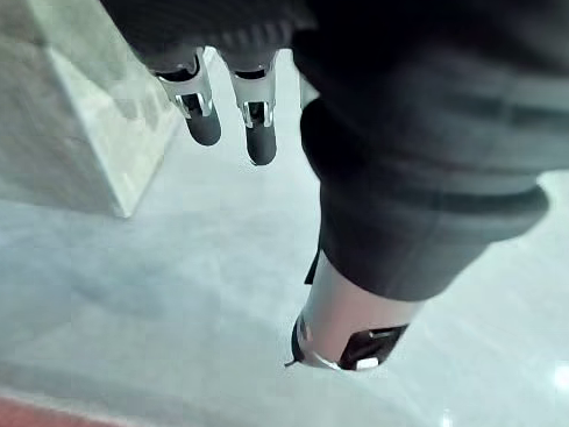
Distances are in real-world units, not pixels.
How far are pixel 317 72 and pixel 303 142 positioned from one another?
1.7 cm

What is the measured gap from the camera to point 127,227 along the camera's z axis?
0.152 metres

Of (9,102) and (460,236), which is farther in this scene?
(9,102)

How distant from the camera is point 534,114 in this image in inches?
1.92

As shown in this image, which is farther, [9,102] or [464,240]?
[9,102]

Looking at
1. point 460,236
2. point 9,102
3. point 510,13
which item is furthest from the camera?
point 9,102

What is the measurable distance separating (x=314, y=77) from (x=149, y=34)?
4.8 centimetres

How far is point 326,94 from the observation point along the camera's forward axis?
5.9 cm

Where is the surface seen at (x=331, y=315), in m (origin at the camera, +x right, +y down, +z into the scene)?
(0.012, 0.026, 0.088)

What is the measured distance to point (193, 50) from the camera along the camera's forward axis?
0.323 ft

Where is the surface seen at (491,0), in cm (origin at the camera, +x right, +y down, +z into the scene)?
(2.5, -2.6, 4.1)

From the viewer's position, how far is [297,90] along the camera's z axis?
22.8 centimetres

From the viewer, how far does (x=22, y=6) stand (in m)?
0.096

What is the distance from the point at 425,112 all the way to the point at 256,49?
0.052m

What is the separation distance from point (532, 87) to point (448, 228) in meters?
0.025

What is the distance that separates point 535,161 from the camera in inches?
2.11

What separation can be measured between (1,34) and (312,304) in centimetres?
11.6

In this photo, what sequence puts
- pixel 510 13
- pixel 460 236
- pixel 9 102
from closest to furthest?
1. pixel 510 13
2. pixel 460 236
3. pixel 9 102

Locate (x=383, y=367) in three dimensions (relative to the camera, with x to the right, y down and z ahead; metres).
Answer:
(0.037, 0.057, 0.130)

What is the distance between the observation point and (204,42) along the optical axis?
86mm

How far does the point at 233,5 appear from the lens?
0.071 m

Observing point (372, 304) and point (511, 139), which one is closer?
point (511, 139)
